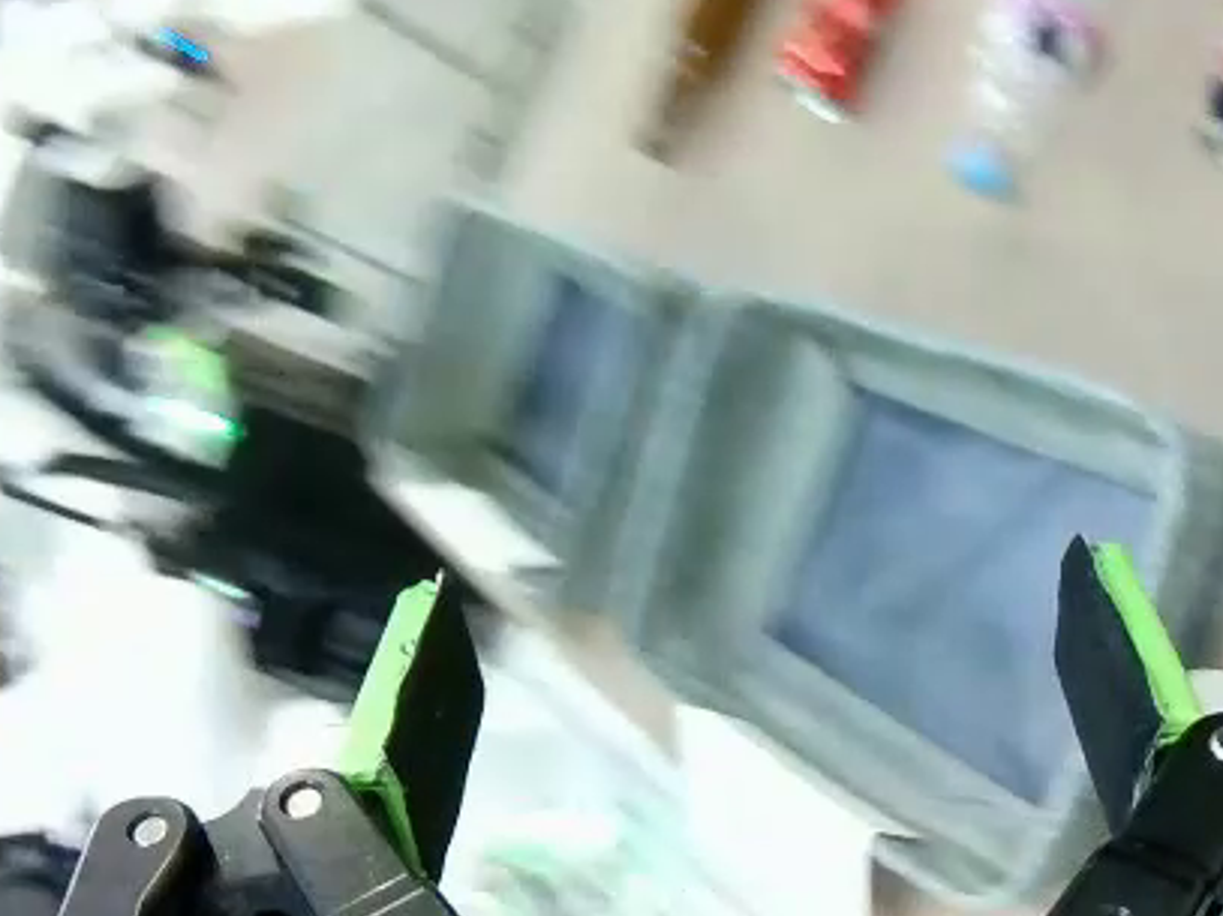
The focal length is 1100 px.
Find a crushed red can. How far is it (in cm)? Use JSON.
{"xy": [833, 43], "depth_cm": 71.1}
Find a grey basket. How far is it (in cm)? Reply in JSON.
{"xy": [788, 403], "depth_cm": 62.8}
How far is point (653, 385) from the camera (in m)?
0.665
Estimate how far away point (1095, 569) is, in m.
0.126
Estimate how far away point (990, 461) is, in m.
0.567
